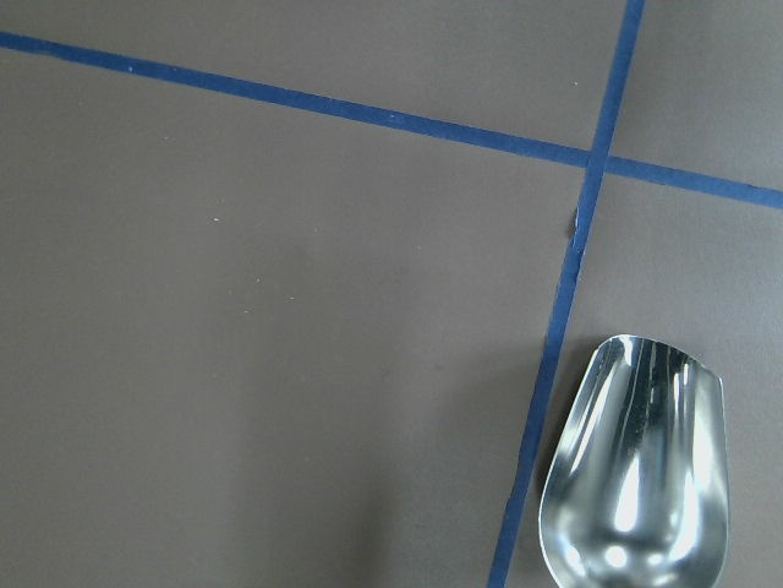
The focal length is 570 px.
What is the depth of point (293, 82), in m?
0.341
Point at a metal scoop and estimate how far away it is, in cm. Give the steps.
Pixel: (636, 479)
Edge pixels: (552, 461), (727, 461)
Apparent size = 727 - 552 = 175 px
True size ~ 9.6 cm
Depth = focal length * true size / apparent size = 570 * 9.6 / 175 = 31.3 cm
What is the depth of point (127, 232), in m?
0.349
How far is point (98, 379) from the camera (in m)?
0.352
